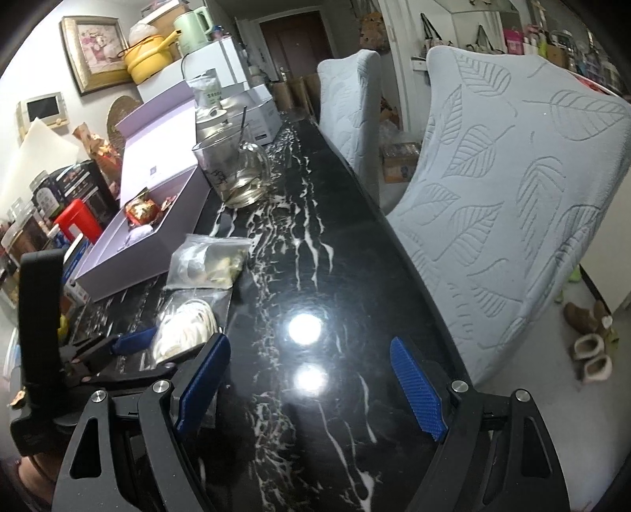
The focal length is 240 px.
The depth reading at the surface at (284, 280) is 220 mm.
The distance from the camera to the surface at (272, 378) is 158 mm.
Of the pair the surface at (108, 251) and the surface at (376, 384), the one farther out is the surface at (108, 251).
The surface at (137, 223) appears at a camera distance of 352 mm.
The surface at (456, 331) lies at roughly 354 mm from the camera.
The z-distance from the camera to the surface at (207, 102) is 586 mm.
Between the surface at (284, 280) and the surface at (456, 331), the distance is 320 mm.
